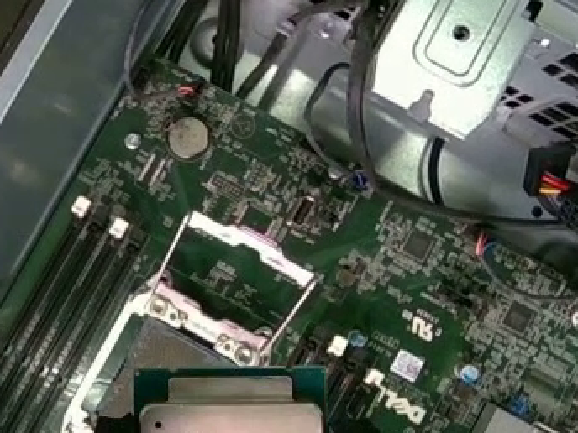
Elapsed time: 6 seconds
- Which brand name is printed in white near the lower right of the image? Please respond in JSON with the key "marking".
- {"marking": "DELL"}
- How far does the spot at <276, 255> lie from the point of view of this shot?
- The spot at <276, 255> appears at a camera distance of 32.6 centimeters.
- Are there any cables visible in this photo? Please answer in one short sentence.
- Yes, cables are visible.
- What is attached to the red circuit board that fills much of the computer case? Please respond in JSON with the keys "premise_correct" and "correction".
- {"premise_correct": false, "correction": "The large circuit board is green, not red."}
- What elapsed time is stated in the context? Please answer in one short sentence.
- The stated elapsed time is 6 seconds.
